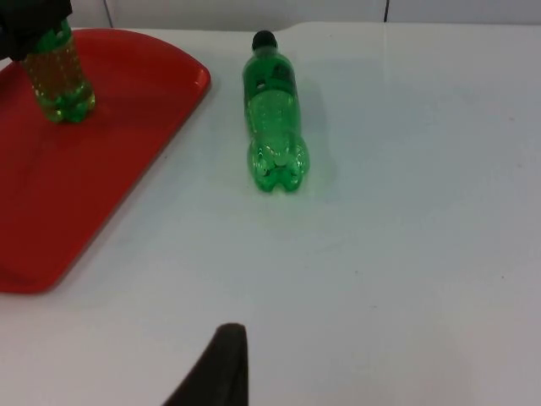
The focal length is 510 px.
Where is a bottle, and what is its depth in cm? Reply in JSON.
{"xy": [279, 161], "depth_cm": 47.8}
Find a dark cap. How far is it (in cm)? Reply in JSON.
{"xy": [264, 38], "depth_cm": 62.2}
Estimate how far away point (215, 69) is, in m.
0.66
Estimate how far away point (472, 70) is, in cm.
63.0
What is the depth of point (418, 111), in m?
0.58
